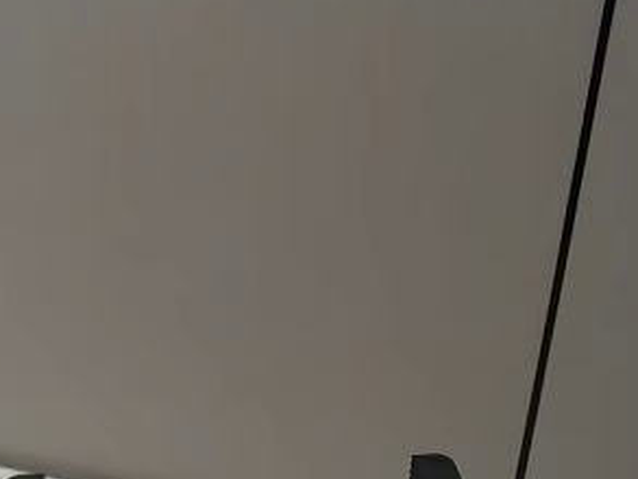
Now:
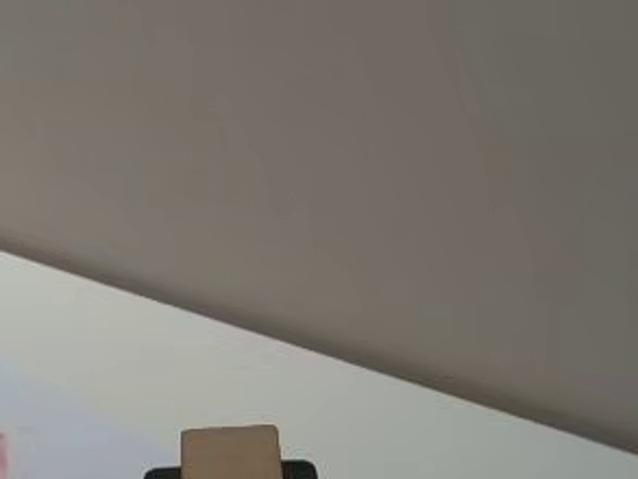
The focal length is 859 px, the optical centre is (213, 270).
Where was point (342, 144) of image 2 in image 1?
[88, 316]
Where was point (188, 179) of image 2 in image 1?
out of view
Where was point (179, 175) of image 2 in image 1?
out of view
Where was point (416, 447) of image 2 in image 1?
out of view
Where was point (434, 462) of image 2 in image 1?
out of view
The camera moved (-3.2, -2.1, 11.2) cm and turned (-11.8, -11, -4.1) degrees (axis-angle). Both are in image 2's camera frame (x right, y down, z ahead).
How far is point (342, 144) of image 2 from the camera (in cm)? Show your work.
Same point in image 1: (88, 316)
Lens distortion: small
With the camera's turn undone = (88, 316) rotated by (11.8, 11, 4.1) degrees = (257, 135)
Disparity in x = 257 − 342 = -85 px
Pixels from centre = 257 − 213 = 44 px
Depth = (focal length × move right − pixels from centre × move ahead) ÷ disparity = (859 × (-3.2) − 44 × 11.2) ÷ (-85) = (-2748.8 − 492.8) ÷ (-85) = -3241.6 ÷ (-85) = 38.1 cm
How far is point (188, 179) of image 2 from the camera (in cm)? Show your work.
Same point in image 1: out of view, so can't triangulate
Estimated depth ≈ 42.6 cm
